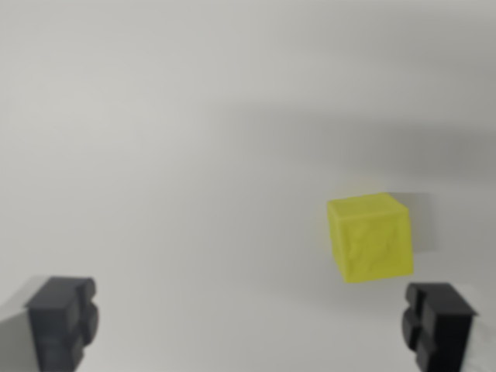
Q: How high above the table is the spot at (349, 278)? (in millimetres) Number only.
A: 47
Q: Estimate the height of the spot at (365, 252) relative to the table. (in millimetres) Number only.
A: 48
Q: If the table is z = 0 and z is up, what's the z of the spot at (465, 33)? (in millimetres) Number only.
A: 0
